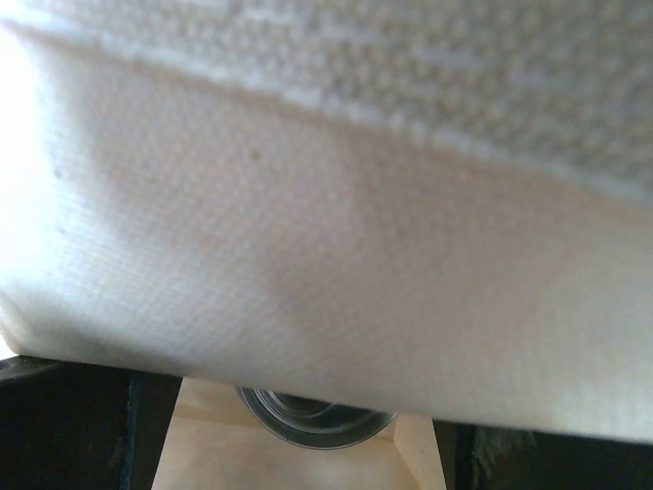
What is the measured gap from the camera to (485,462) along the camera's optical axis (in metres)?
0.088

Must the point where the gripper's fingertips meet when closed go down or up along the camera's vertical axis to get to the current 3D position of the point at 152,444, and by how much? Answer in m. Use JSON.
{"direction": "down", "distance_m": 0.037}

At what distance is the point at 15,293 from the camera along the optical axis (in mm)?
65

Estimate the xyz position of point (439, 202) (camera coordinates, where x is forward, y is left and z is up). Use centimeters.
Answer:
(4.7, -1.3, 0.5)

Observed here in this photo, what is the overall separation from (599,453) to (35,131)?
0.089 meters

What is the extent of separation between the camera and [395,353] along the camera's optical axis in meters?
0.058

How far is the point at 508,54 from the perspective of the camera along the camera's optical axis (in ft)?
0.135

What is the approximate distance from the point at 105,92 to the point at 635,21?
0.190ft

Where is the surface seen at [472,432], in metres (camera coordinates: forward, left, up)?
(0.095, -0.035, -0.044)

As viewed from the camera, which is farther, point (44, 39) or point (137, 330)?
point (137, 330)

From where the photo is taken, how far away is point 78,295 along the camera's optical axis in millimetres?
64

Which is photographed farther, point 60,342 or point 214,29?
point 60,342

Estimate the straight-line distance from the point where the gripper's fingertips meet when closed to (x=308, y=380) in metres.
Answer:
0.085

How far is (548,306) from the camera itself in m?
0.050

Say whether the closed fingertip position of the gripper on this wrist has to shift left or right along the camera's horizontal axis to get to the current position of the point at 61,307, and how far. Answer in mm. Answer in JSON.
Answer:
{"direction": "left", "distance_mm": 36}

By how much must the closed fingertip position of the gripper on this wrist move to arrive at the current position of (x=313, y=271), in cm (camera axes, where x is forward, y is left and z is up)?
(-9.5, -0.6, 1.4)

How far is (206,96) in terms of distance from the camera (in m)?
0.046

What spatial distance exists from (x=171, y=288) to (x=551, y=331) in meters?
0.053

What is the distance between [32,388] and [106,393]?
0.075 feet

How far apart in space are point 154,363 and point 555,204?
0.218ft

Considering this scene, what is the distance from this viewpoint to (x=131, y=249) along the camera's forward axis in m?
0.058

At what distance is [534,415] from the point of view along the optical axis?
58mm

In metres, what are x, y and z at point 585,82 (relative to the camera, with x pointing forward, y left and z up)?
(0.041, -0.027, 0.017)

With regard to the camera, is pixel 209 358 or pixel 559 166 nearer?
pixel 559 166

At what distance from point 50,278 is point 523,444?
85 millimetres
